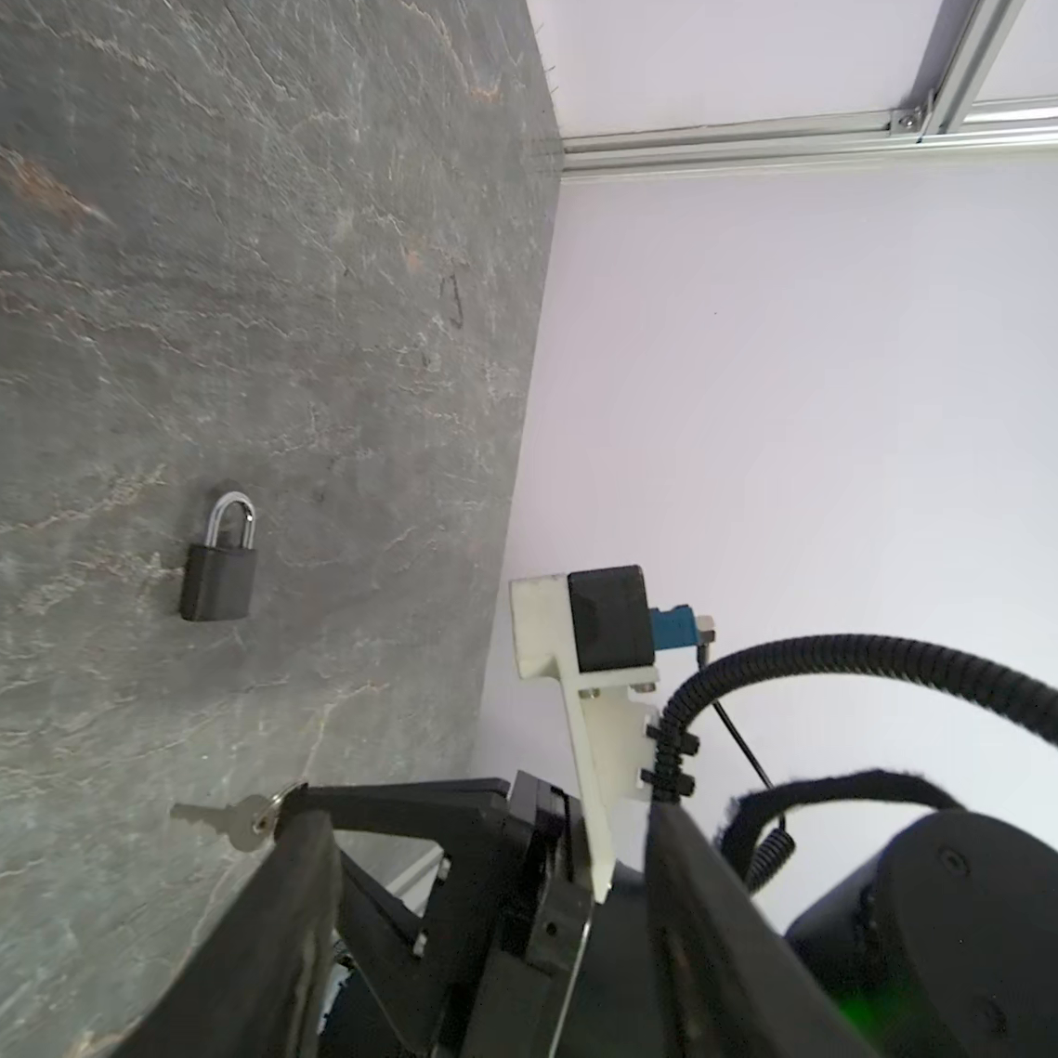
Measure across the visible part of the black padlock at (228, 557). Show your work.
True span ≈ 2.9 cm
Endpoints: (188, 552), (255, 562)
Apparent span = √((255 - 188)² + (562 - 552)²) = 68 px
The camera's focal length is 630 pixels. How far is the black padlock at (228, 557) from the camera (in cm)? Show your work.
Depth = focal length · true span / apparent span = 630 · 2.9 / 68 = 26.9 cm
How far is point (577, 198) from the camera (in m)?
0.78
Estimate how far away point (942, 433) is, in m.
0.62
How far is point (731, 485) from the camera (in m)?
0.67
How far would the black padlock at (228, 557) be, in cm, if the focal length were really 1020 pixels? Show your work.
Depth = focal length · true span / apparent span = 1020 · 2.9 / 68 = 43.5 cm
